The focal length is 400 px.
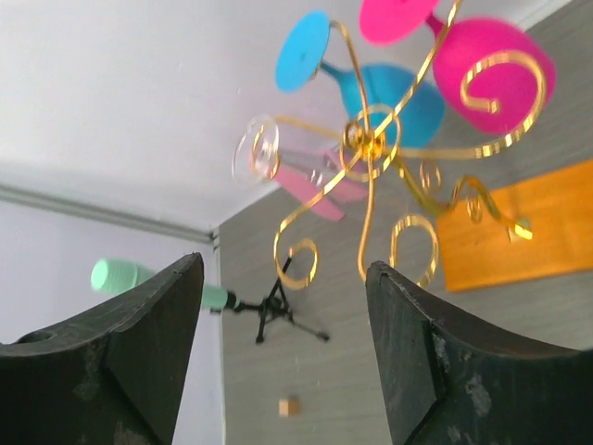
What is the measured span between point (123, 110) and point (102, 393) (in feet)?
2.206

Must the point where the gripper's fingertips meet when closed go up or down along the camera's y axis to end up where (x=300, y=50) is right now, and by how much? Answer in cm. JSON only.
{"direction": "up", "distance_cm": 17.2}

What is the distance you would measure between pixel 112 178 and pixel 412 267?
618mm

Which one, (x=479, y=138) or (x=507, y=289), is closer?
(x=507, y=289)

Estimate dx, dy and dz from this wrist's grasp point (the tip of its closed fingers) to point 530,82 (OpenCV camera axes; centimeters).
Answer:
(20.5, -13.7, 19.3)

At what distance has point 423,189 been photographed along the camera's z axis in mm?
618

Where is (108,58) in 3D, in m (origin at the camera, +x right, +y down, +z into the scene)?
(-0.268, -0.233, 0.563)

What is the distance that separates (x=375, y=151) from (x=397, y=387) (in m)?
0.219

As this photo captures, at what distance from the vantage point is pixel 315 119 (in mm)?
730

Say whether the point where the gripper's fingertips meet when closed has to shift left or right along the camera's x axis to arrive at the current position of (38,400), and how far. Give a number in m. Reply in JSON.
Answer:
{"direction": "left", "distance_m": 0.030}

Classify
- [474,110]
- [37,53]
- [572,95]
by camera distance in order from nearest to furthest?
[474,110], [572,95], [37,53]

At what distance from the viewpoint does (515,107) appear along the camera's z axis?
1.157 feet

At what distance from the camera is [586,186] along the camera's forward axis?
45.1cm

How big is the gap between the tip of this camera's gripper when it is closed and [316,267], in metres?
0.599

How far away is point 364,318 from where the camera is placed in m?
0.654

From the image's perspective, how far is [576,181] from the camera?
1.506 ft

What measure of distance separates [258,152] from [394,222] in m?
0.346

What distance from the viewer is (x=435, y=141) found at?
2.068 ft

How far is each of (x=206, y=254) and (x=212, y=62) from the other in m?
0.597

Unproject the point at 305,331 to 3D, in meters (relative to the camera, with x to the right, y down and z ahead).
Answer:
(0.016, 0.203, 0.745)

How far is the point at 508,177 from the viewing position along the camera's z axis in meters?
0.536

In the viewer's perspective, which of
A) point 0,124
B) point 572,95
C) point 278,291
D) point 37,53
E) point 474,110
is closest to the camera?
point 474,110

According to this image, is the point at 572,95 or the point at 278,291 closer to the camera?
the point at 572,95

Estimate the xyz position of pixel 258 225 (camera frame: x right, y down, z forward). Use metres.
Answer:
(-0.089, 0.007, 0.927)

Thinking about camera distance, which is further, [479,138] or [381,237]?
[381,237]

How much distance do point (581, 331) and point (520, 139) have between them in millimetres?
250

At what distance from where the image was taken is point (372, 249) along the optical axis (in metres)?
0.674
